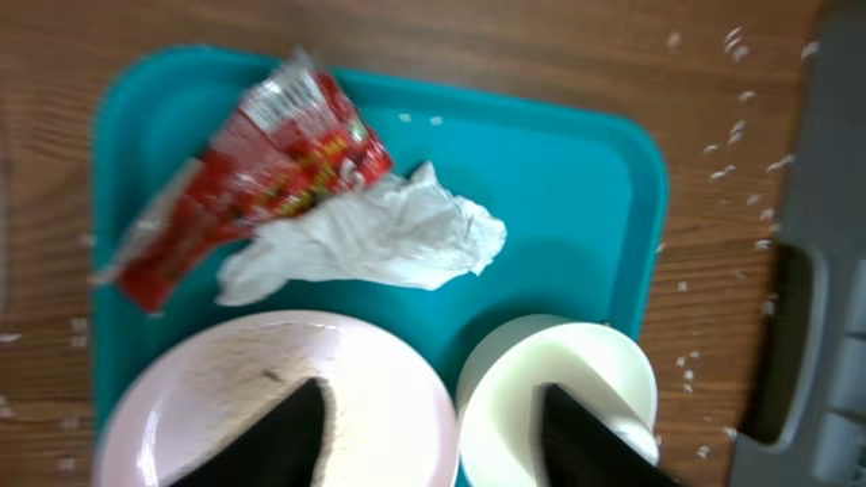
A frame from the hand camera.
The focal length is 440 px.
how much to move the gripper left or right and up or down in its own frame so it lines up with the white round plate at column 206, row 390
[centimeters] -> left: 12.1 centimeters / down: 10.1 centimeters
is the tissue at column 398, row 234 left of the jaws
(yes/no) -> yes
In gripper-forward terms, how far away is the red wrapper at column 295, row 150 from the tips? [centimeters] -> 13.5 centimeters
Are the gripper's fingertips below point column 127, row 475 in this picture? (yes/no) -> no
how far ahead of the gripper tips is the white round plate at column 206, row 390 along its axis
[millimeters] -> 104 millimeters
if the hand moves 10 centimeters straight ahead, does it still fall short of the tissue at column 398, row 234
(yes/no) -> yes
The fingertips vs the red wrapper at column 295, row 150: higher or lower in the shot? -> lower
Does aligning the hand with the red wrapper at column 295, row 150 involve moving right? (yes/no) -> no
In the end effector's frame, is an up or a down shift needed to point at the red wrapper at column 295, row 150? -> up
